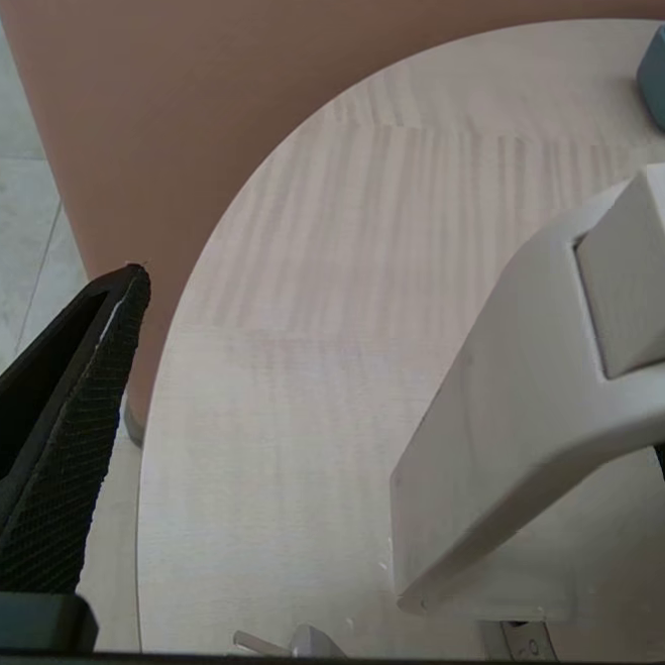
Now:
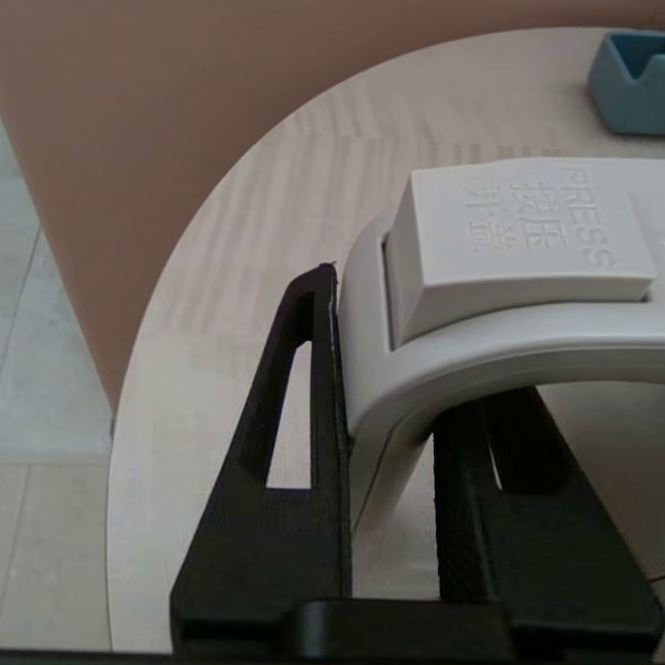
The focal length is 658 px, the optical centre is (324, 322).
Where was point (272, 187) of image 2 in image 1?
[310, 176]
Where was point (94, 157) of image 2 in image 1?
[120, 141]
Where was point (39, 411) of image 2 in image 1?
hidden
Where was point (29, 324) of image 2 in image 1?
[46, 306]
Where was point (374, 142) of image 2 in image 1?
[415, 133]
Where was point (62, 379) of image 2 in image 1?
hidden
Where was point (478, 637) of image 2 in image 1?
on the gripper
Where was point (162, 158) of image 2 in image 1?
[190, 144]
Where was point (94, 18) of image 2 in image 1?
out of view
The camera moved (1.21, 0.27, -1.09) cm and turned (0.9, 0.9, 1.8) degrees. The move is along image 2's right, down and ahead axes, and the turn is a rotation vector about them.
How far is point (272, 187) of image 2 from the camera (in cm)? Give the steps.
In image 1: (310, 176)
Lens distortion: small
Without the rotation = (310, 176) rotated by (-0.9, -0.9, -1.8) degrees = (295, 187)
Shift in x = 295 − 272 = 23 px
Pixels from centre = 295 − 324 = -29 px
Depth = (focal length × move right − pixels from centre × move ahead) / shift = (658 × 1.21 − (-29) × (-1.09)) / 23 = (796.18 − 31.61) / 23 = 764.57 / 23 = 33.2 cm
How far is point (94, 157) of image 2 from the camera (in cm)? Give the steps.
In image 1: (120, 141)
Lens distortion: small
Without the rotation = (120, 141) rotated by (-0.9, -0.9, -1.8) degrees = (104, 158)
Shift in x = 104 − 94 = 10 px
Pixels from centre = 104 − 324 = -220 px
Depth = (focal length × move right − pixels from centre × move ahead) / shift = (658 × 1.21 − (-220) × (-1.09)) / 10 = (796.18 − 239.8) / 10 = 556.38 / 10 = 55.6 cm
